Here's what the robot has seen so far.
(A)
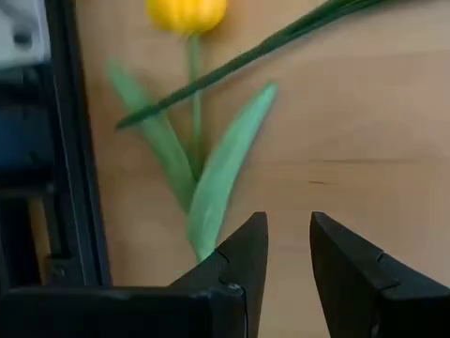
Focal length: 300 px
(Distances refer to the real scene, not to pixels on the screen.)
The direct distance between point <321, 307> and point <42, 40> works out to 6 inches.
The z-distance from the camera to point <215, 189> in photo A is 6 inches.
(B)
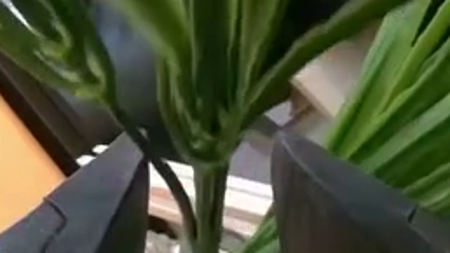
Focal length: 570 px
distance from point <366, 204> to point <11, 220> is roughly 8 inches
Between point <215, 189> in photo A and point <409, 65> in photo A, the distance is 4 inches.
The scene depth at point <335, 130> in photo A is 5 inches.
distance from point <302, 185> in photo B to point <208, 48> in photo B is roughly 1 inch
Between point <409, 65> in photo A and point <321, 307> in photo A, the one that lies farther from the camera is point <409, 65> in photo A.
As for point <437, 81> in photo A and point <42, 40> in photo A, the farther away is point <42, 40> in photo A.
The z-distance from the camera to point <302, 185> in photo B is 3 inches.
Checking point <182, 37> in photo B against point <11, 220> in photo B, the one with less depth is point <182, 37> in photo B.
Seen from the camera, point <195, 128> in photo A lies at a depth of 6 inches.
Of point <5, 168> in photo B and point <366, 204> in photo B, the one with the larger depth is point <5, 168> in photo B.
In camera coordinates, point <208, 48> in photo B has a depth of 3 inches.
